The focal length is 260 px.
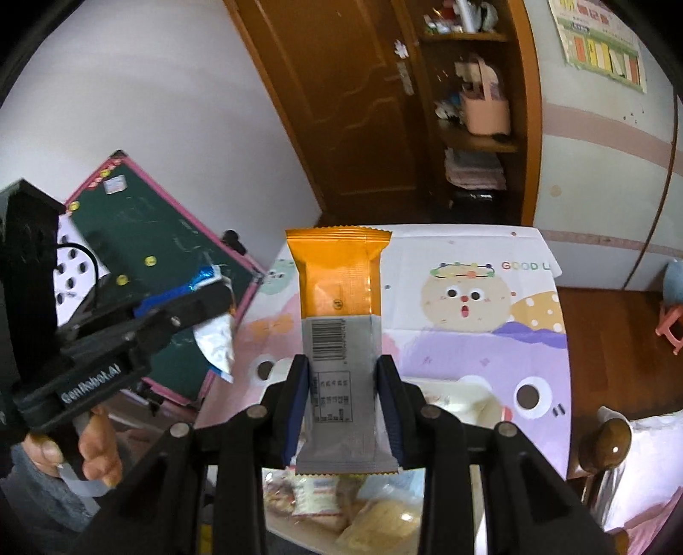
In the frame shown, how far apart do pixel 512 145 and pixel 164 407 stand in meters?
1.37

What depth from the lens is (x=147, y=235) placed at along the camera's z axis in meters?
0.58

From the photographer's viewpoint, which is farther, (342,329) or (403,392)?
(342,329)

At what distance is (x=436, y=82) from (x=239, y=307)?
4.542 ft

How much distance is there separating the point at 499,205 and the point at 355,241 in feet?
4.04

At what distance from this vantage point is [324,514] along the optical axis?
0.826 feet

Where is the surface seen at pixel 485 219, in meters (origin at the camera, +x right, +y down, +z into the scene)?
(0.707, -0.368, 1.112)

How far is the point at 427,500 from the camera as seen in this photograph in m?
0.05

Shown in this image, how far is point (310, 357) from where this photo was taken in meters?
0.11

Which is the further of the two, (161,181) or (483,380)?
(161,181)

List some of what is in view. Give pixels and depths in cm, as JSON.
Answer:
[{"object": "green chalkboard", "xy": [144, 265], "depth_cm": 57.6}, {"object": "orange-and-grey snack bar", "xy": [339, 341], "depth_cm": 10.9}, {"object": "pale tray", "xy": [465, 394], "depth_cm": 29.1}]

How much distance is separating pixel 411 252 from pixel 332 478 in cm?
44.8

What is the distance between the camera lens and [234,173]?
1.10m

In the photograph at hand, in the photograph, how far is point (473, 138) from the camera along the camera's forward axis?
757 millimetres

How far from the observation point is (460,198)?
108.5cm

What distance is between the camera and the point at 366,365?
10.8 centimetres

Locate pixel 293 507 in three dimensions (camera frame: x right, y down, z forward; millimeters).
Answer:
(-66, 287, 258)

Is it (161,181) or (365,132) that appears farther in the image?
(365,132)
